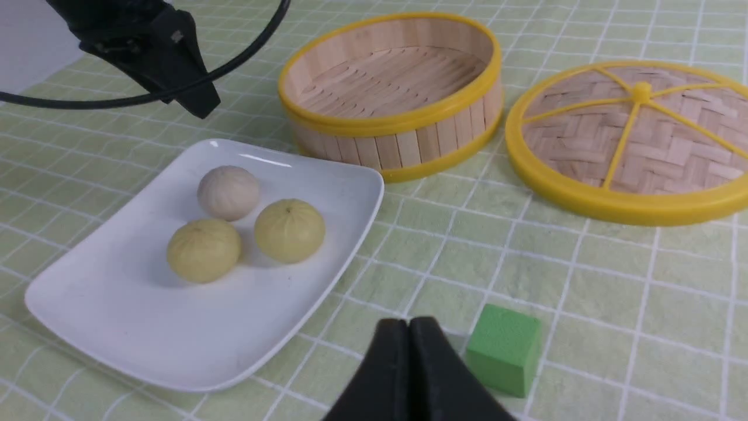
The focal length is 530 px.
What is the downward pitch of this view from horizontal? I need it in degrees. 40 degrees.
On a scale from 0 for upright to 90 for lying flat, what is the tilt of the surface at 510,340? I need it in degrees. 89 degrees.
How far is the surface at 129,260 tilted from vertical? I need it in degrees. 86 degrees.
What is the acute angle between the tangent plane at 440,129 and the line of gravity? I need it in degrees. 0 degrees.
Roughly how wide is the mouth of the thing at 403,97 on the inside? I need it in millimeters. 221 mm.
